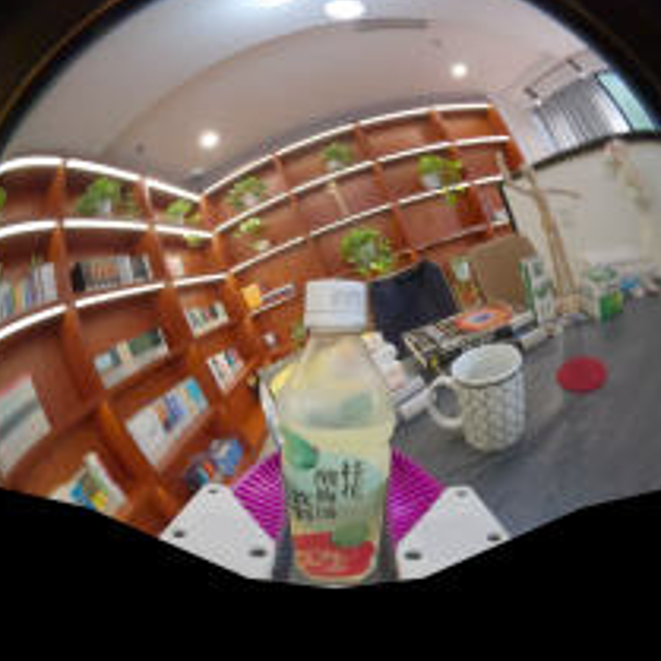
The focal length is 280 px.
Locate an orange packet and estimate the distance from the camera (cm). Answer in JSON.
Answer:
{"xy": [251, 295], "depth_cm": 251.2}

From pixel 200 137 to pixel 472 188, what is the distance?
2.38 m

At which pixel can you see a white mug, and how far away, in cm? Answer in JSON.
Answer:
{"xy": [485, 393], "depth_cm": 22.0}

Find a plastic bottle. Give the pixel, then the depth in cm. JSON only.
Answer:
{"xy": [333, 428], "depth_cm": 9.7}

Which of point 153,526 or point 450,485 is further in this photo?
point 153,526

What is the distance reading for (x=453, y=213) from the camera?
2248 millimetres

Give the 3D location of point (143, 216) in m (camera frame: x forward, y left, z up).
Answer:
(1.426, 1.267, 0.777)

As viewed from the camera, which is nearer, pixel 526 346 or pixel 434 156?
pixel 526 346

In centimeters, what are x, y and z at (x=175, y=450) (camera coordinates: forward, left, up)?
(115.1, 79.8, -60.7)

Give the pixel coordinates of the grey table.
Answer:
[583,444]

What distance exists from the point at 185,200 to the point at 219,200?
38.1cm

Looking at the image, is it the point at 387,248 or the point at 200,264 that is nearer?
the point at 387,248

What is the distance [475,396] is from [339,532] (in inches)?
7.33

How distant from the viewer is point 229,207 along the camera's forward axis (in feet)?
7.86

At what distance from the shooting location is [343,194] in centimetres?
228.0

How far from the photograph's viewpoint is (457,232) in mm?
2233

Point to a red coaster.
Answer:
(583, 374)

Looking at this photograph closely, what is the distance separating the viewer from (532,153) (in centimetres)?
177.4

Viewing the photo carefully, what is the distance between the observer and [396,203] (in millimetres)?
2136

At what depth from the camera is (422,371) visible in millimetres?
490

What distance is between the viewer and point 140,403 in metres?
1.28

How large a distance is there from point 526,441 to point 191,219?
2.48 meters
